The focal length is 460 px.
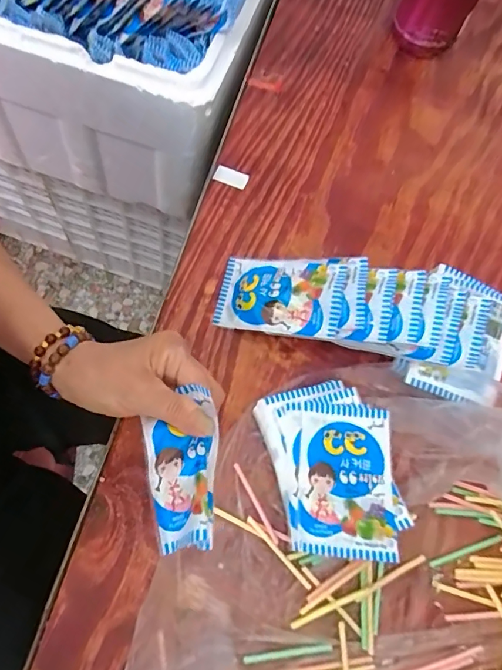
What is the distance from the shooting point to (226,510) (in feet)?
1.174

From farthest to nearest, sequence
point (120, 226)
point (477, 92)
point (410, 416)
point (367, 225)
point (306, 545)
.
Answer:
point (120, 226) → point (477, 92) → point (367, 225) → point (410, 416) → point (306, 545)

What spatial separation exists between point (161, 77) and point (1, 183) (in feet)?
1.704

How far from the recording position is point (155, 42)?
46.8 cm

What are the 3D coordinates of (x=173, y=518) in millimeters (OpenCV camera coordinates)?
(-50, 112, 284)

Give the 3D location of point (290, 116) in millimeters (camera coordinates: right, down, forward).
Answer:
(36, -228, 479)

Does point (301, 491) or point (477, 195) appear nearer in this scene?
point (301, 491)

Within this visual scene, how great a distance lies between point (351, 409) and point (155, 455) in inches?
6.31

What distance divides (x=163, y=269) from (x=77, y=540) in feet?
2.284

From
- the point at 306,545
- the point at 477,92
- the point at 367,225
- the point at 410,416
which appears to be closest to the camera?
the point at 306,545

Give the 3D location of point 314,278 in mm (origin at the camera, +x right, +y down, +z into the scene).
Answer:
(48, -47, 386)

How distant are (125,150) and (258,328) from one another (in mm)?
299

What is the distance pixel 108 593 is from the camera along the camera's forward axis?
13.03 inches

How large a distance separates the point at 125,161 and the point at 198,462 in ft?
1.358

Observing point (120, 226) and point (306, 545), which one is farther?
point (120, 226)

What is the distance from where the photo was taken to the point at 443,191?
18.70 inches

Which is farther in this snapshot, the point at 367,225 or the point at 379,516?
the point at 367,225

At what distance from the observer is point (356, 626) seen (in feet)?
1.147

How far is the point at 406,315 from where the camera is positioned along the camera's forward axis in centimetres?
38.1

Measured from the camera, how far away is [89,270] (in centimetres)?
104.4

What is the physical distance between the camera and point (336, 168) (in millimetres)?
471

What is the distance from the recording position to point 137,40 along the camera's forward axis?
0.482 meters

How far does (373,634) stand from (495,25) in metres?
0.623
